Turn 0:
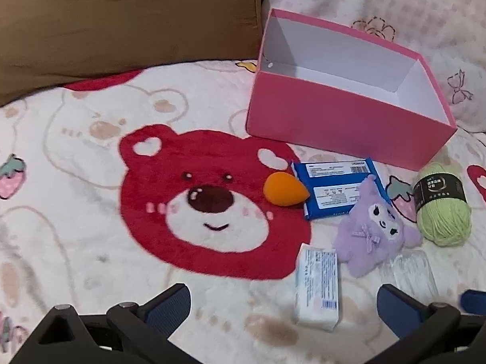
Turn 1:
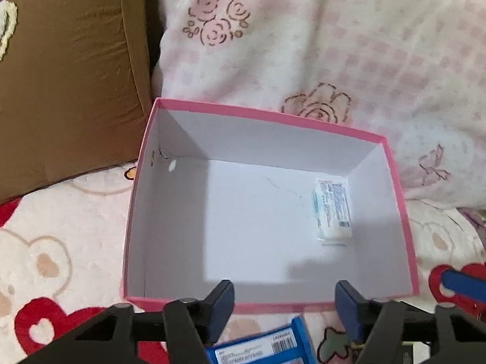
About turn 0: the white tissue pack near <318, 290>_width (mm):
49
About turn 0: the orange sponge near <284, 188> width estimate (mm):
49
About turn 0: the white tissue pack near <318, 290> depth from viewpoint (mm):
315
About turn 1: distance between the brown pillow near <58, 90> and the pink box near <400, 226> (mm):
424
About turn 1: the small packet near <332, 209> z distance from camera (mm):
430
